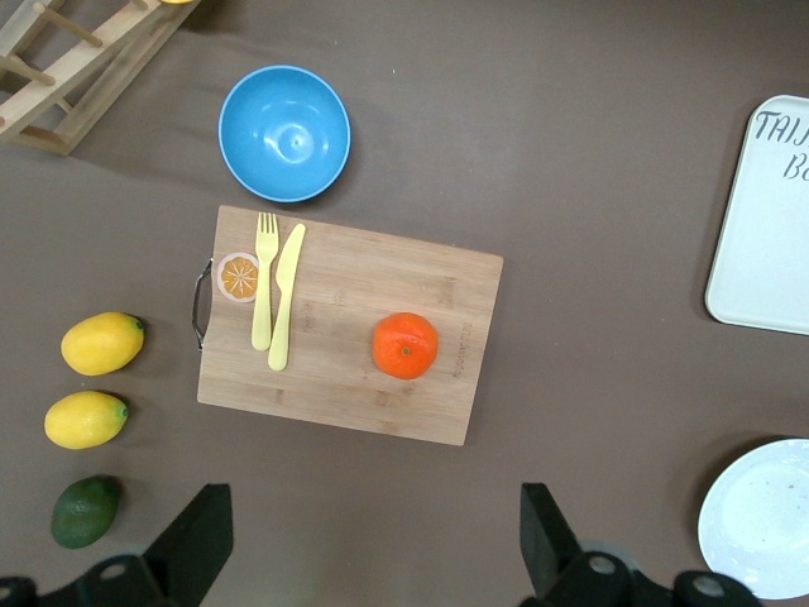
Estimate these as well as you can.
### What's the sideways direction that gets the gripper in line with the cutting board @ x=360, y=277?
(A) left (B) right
(A)

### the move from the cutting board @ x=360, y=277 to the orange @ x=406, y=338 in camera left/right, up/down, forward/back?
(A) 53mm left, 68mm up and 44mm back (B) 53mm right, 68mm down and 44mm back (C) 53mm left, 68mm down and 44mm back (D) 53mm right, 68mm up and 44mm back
(B)

